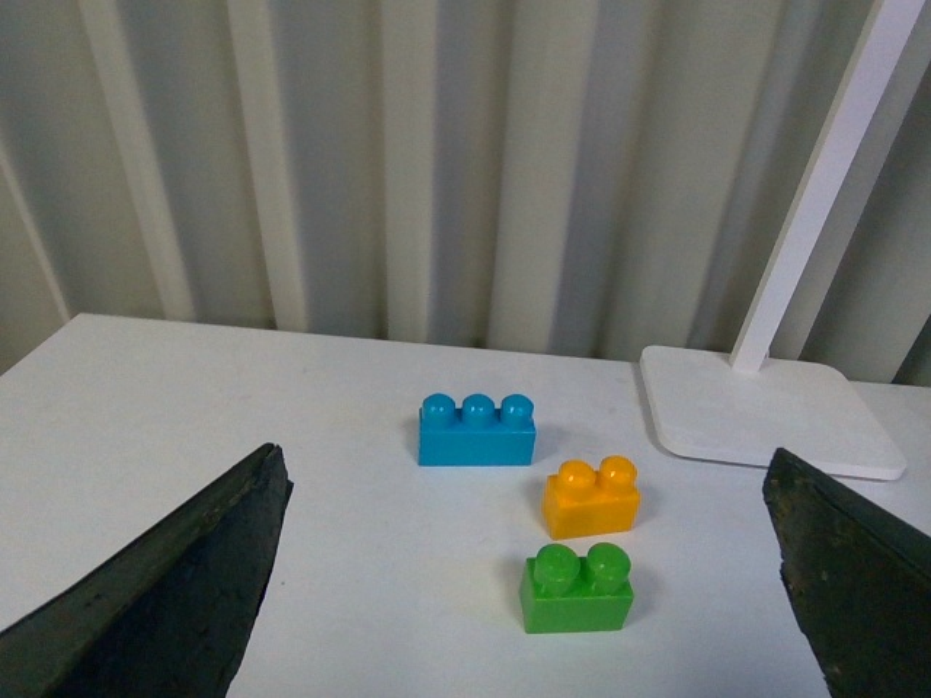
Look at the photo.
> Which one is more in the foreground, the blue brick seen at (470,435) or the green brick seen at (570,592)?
The blue brick seen at (470,435) and the green brick seen at (570,592) differ in depth, and the closer of them is the green brick.
